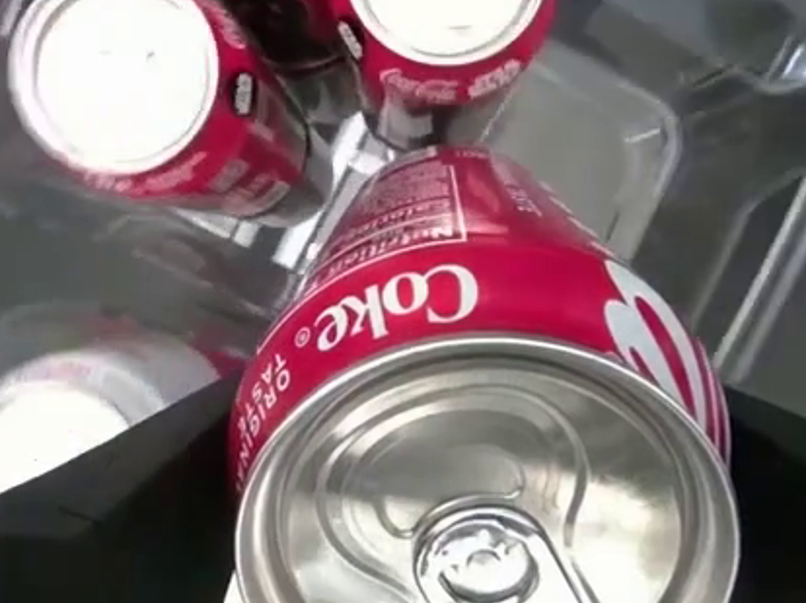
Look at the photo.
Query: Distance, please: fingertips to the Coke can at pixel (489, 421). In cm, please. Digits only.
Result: 3.9
